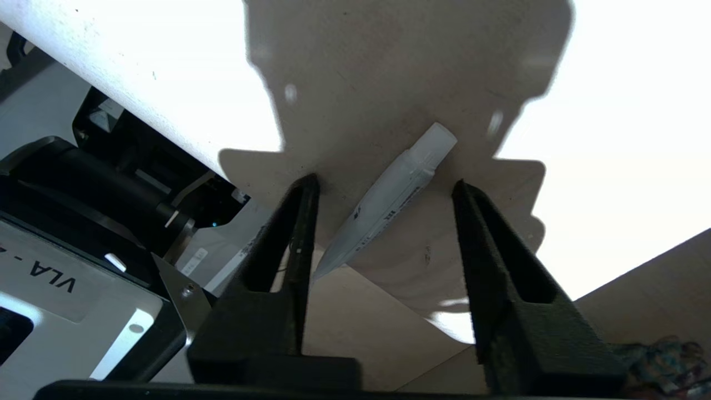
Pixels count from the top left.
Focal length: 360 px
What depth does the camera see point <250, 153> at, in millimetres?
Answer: 122 millimetres
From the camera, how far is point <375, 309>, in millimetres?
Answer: 1352 millimetres
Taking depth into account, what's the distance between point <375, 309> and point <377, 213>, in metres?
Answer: 1.302 metres
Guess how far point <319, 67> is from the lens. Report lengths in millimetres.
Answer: 103 millimetres
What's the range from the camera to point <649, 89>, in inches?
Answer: 4.2 inches
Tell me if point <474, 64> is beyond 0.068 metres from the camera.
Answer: Yep
